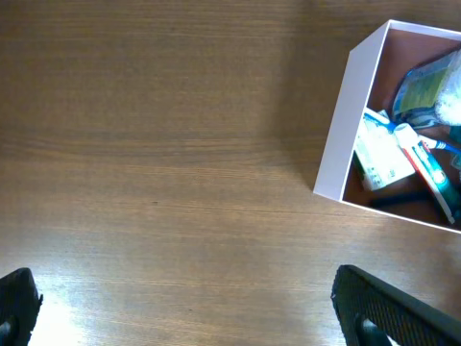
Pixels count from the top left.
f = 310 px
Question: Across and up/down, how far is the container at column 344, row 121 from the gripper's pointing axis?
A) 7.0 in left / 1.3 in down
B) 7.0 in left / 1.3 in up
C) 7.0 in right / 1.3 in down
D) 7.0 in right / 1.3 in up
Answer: C)

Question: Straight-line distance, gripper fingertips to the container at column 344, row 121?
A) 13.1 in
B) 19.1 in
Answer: A)

